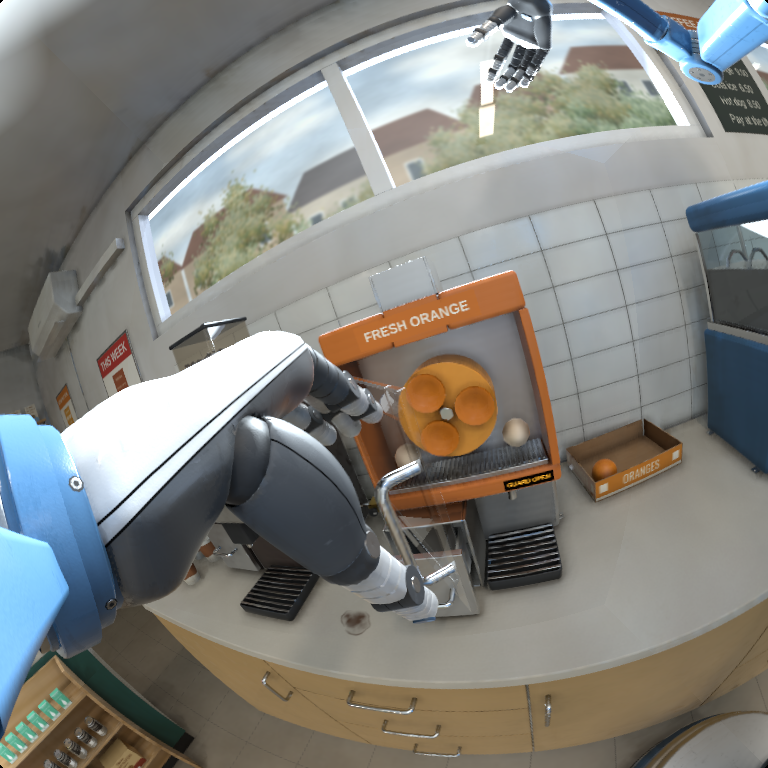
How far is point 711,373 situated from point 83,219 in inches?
112.91

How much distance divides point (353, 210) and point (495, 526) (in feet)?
3.035

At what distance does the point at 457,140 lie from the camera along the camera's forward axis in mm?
2448

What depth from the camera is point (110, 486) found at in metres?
0.053

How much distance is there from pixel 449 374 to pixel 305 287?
0.607 metres

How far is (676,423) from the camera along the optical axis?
71.9cm

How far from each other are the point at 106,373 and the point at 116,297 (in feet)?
1.555

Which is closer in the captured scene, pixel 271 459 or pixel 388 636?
pixel 271 459

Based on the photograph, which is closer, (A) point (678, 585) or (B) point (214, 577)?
(A) point (678, 585)

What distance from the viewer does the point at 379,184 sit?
826mm

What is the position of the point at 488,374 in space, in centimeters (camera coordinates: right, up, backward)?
(19.2, 1.7, -57.8)

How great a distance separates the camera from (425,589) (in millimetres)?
160

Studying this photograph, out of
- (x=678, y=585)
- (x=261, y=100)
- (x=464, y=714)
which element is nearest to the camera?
(x=678, y=585)

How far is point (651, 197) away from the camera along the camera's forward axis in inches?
22.83

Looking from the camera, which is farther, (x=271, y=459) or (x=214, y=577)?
(x=214, y=577)

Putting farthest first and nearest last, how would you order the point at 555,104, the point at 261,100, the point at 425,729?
the point at 555,104 → the point at 261,100 → the point at 425,729

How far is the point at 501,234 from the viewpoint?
745 millimetres

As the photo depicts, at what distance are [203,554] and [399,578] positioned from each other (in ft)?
3.664

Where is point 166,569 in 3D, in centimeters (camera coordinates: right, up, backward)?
(-5.6, -4.8, -6.1)

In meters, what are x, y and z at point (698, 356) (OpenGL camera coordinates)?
(0.940, 0.082, -0.650)

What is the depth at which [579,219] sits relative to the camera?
672mm

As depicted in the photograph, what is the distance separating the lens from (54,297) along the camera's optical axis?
45.40 inches

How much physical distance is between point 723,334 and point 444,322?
2.418ft
